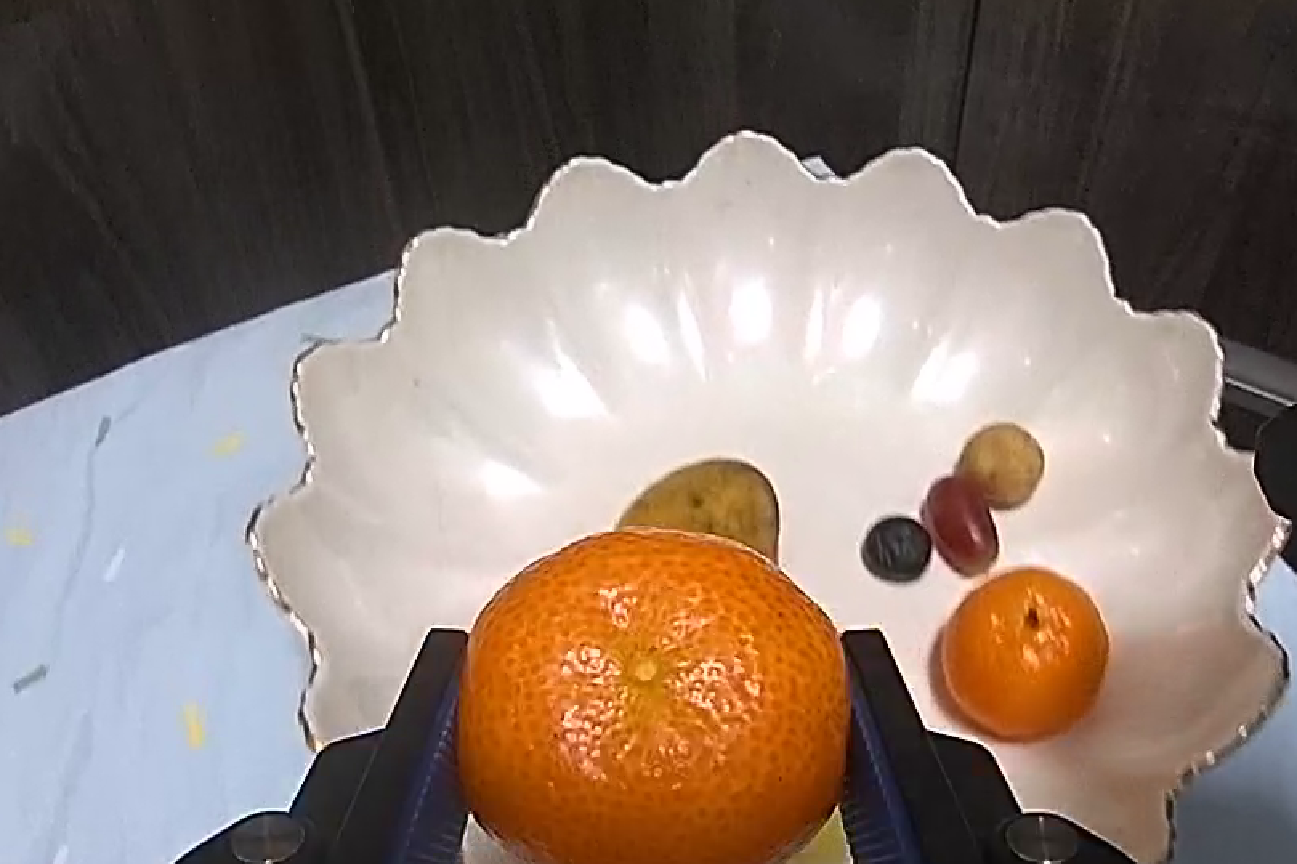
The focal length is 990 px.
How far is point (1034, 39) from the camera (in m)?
0.387
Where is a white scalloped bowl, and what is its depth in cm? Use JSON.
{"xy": [757, 308], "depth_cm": 35.6}
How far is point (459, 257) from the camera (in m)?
0.324
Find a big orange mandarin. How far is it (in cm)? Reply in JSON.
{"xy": [650, 691], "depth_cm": 9.4}
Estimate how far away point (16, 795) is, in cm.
24.8
